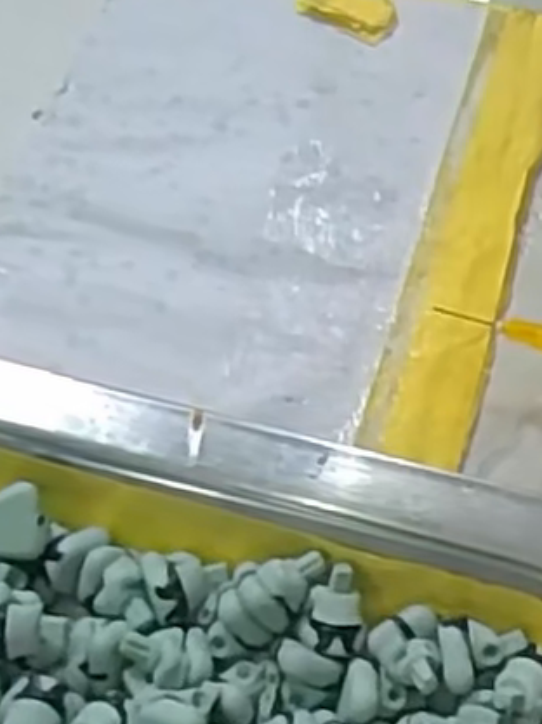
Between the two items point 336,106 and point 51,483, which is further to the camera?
point 336,106

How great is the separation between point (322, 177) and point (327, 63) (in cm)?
3.4

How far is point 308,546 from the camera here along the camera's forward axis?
7.78 inches

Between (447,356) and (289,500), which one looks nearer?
(289,500)

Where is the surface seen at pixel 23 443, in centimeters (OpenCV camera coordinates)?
(-4.3, 1.4, 20.6)

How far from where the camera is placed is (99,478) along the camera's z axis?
0.669 ft

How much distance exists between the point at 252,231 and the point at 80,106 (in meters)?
0.053

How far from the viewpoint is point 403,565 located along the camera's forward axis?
0.641ft

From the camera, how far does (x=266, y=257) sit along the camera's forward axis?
23.9 cm

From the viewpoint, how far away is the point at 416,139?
0.255 meters

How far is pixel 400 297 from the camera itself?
9.23 inches

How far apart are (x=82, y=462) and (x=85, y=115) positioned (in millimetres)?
91

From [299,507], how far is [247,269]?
6.0 cm

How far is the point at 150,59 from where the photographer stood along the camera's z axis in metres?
0.266

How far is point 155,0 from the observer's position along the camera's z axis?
0.907ft

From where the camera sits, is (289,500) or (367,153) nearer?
(289,500)

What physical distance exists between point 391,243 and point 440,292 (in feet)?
0.051

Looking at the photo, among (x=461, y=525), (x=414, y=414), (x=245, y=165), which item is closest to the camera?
(x=461, y=525)

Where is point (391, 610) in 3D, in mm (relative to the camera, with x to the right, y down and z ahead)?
(21, 42, 198)

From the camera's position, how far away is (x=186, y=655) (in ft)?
0.630

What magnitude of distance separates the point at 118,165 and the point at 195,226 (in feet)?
0.078

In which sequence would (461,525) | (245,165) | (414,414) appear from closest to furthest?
(461,525) → (414,414) → (245,165)

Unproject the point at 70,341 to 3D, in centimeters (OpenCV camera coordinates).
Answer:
(-3.9, -0.4, 23.0)
